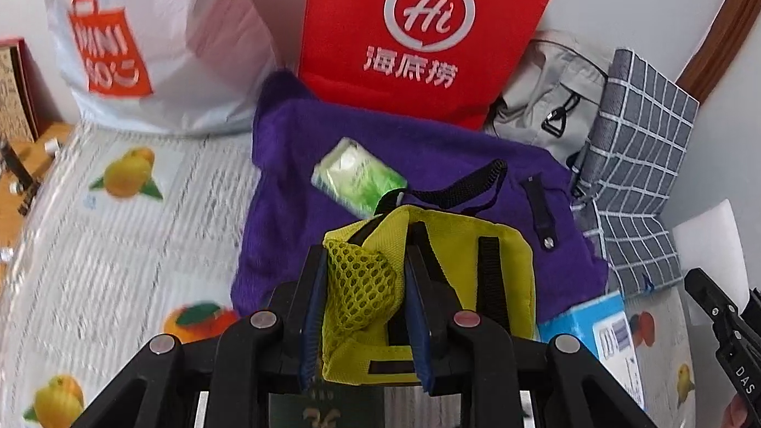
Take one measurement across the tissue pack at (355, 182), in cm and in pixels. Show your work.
Physical span ~ 5.8 cm
Edge pixels: (339, 204), (375, 156)
Span in pixels = sqrt((375 - 339)**2 + (204 - 156)**2) = 60 px
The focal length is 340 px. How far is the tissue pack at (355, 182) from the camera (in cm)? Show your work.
Distance = focal length * physical span / span in pixels = 340 * 5.8 / 60 = 32.9 cm
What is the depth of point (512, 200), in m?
0.36
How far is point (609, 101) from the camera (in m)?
0.31
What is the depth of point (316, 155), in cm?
33.3
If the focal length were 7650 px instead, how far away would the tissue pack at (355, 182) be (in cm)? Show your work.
Distance = focal length * physical span / span in pixels = 7650 * 5.8 / 60 = 739.5 cm
